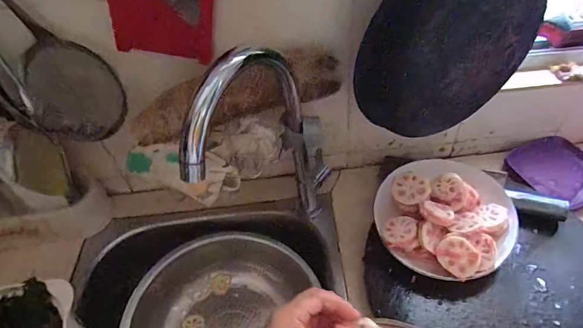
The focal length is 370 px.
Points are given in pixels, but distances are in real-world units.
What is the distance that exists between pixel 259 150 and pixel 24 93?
12.12 inches

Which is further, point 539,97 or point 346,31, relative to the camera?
point 539,97

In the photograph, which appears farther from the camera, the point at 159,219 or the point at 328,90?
the point at 159,219

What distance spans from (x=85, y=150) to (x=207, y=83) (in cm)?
35.9

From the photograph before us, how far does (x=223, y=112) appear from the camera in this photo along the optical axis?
0.463 m

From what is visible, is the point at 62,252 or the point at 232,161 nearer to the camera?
the point at 232,161

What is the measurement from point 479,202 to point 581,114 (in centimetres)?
33.2

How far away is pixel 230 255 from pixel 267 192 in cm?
14.1

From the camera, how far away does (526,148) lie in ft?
2.201

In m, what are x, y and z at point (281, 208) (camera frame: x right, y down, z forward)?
(-0.015, 0.079, 0.651)

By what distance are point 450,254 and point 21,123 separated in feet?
1.946

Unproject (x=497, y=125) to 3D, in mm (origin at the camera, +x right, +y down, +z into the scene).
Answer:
(388, -73, 666)

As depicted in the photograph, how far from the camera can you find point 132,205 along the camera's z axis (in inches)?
25.73

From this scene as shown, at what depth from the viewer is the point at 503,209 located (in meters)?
0.504

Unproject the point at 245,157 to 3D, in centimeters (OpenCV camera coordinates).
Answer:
(-5.7, -0.8, 48.2)

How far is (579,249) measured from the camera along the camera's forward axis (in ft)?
1.622

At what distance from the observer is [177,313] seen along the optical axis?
0.636 m

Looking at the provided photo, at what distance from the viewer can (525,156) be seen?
2.162ft

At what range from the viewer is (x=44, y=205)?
605 millimetres

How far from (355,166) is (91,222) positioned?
1.518 feet

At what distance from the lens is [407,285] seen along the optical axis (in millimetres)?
501
